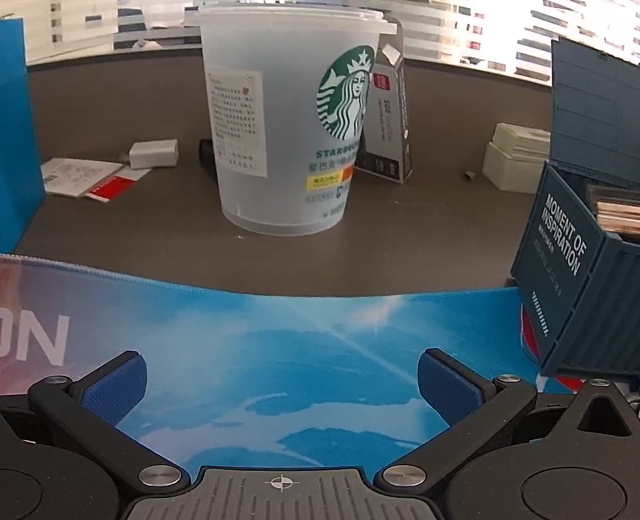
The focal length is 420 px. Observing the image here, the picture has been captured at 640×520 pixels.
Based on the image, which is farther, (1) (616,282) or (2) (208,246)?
(2) (208,246)

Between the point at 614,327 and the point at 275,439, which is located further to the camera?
the point at 614,327

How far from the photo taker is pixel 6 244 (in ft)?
0.883

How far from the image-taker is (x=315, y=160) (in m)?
0.297

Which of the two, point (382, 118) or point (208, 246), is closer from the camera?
point (208, 246)

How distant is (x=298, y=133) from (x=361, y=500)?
0.846 ft

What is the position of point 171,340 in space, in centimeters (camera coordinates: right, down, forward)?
(-8.0, 4.5, 21.4)

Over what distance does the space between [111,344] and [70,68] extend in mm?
380

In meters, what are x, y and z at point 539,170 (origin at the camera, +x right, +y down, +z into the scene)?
(0.266, -0.105, 0.443)

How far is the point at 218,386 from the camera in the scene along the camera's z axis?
0.647 ft

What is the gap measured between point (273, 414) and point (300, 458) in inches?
1.09

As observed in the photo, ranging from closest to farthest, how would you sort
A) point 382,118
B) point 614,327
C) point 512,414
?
point 512,414 → point 614,327 → point 382,118

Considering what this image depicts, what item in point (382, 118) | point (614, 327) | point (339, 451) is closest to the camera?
point (339, 451)

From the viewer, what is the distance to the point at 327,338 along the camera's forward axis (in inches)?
9.25

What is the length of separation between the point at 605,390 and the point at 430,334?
160mm

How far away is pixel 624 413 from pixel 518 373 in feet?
0.506

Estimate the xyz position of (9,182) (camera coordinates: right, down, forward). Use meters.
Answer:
(-0.262, -0.066, 0.278)

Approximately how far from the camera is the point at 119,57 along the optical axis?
15.32 inches

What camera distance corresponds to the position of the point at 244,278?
0.918 ft

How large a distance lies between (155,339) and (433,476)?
185 mm

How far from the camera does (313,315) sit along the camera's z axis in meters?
0.249

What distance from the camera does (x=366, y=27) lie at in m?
0.250

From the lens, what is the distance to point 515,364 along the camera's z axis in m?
0.226
